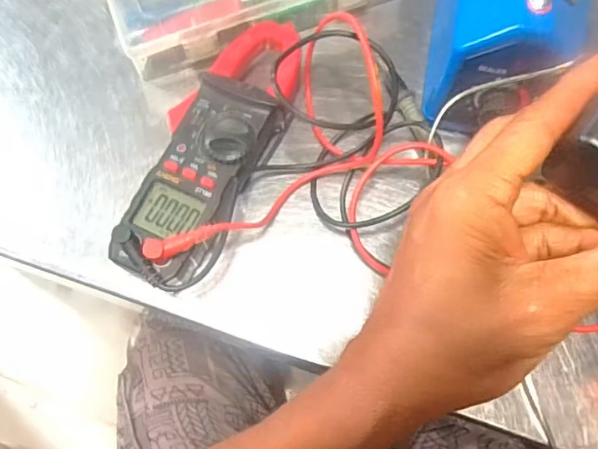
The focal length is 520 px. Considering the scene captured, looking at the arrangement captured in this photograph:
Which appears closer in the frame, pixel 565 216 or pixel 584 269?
pixel 584 269

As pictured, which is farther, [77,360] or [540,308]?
[77,360]

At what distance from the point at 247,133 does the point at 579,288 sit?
0.185 metres

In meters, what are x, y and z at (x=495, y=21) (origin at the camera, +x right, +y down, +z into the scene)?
(0.100, -0.104, 0.274)

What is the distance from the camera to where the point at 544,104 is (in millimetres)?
209

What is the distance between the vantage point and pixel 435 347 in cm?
19.2

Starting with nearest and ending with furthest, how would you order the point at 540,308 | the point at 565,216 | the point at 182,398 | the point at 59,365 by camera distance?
the point at 540,308 → the point at 565,216 → the point at 182,398 → the point at 59,365

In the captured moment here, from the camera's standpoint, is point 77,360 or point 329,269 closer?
point 329,269

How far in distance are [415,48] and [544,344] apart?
23.3 cm

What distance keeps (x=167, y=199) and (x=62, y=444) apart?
89.5 centimetres

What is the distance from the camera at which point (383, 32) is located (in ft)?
1.202

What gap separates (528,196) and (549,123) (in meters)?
0.040

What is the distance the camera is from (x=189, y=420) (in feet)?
1.568

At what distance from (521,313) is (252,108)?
0.189 meters

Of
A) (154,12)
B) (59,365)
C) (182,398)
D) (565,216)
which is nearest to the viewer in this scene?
(565,216)

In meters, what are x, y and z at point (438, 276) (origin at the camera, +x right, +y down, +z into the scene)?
(0.053, 0.020, 0.198)

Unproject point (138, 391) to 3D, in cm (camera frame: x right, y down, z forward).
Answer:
(-15.8, 16.4, 50.1)

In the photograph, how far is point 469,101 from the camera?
1.010 feet

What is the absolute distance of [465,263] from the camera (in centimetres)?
19.6

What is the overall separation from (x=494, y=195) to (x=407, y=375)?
7.5 centimetres

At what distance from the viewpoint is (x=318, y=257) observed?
13.65 inches

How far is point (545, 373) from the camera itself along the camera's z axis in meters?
0.285

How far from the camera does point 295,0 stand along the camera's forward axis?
33.7 centimetres
